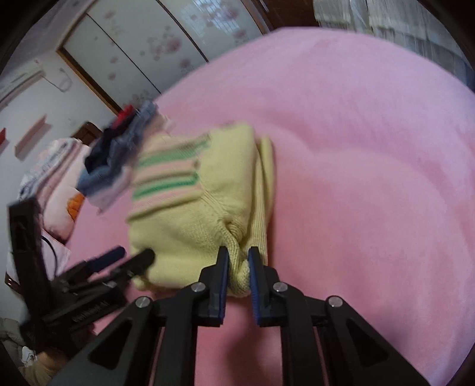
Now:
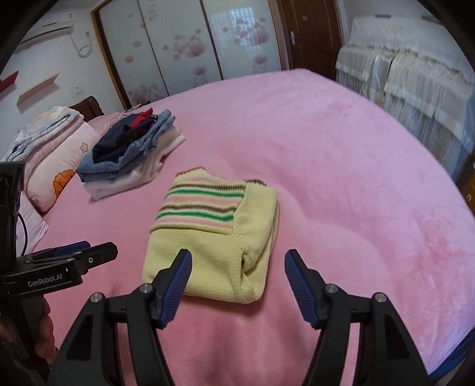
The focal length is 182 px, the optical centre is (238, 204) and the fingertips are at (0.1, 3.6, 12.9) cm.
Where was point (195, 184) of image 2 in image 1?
[157, 154]
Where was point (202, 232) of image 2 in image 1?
[171, 209]
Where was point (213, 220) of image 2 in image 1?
[180, 188]
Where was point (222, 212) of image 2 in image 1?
[188, 174]
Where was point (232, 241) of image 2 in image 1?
[206, 207]
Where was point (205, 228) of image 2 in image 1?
[171, 202]
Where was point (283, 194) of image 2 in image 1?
[277, 133]
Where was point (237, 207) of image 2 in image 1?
[201, 162]
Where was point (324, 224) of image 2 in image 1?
[339, 153]
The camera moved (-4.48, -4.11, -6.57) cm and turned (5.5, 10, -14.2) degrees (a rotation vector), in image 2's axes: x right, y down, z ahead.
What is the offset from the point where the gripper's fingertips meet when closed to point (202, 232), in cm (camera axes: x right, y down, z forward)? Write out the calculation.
In image 1: (171, 209)
Lens distortion: small
With the camera's turn undone = (171, 209) rotated by (-5.5, -10, 14.2) degrees = (131, 205)
Shift in x = 131 − 202 = -71 px
Pixels from centre = 131 − 238 = -107 px
Depth = (focal length × move right − pixels from centre × move ahead) ÷ shift = (182 × (-4.48) − (-107) × (-6.57)) ÷ (-71) = (-815.36 − 702.99) ÷ (-71) = -1518.35 ÷ (-71) = 21.4 cm
Right of the camera ≈ -4.4 cm
Down from the camera ≈ 3.4 cm
From the fingertips = (right, down, depth) − fingertips = (-4.4, 3.4, 21.4) − (0.1, 3.6, 12.9) = (-4.5, -0.2, 8.5) cm
Between the fingers? no
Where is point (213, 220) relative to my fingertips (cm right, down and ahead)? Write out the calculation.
In image 1: (180, 188)
Lens distortion: small
With the camera's turn undone = (180, 188) rotated by (-5.5, -10, 14.2) degrees = (148, 186)
Shift in x = 148 − 213 = -65 px
Pixels from centre = 148 − 238 = -90 px
Depth = (focal length × move right − pixels from centre × move ahead) ÷ shift = (182 × (-4.48) − (-90) × (-6.57)) ÷ (-65) = (-815.36 − 591.3) ÷ (-65) = -1406.66 ÷ (-65) = 21.6 cm
Right of the camera = (x − centre x) × depth ÷ focal length = (213 − 238) × 21.6 ÷ 182 = -3.0 cm
Down from the camera = (y − centre y) × depth ÷ focal length = (220 − 204) × 21.6 ÷ 182 = 1.9 cm
From the fingertips = (right, down, depth) − fingertips = (-3.0, 1.9, 21.6) − (0.1, 3.6, 12.9) = (-3.1, -1.7, 8.7) cm
Between the fingers? no
